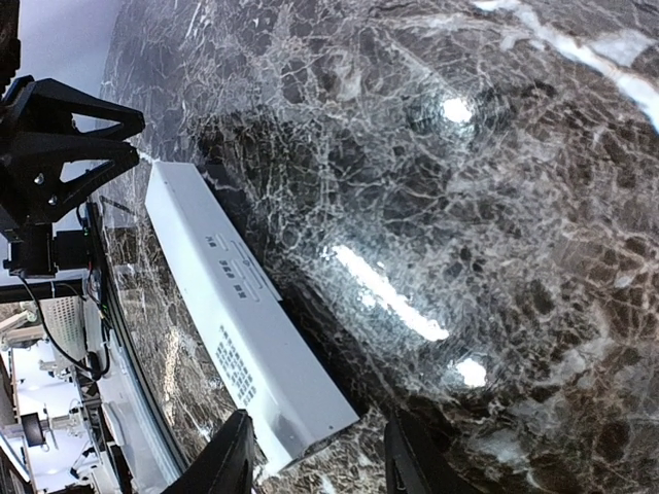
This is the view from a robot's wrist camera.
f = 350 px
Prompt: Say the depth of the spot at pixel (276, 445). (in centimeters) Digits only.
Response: 9.6

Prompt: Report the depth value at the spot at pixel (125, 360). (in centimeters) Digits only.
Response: 38.1

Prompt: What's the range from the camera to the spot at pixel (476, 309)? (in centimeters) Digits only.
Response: 7.7

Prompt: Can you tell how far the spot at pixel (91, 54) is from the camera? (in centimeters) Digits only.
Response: 45.9

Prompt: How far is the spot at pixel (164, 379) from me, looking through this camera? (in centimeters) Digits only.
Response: 26.1

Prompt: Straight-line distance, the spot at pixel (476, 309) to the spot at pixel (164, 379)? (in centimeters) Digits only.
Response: 26.5

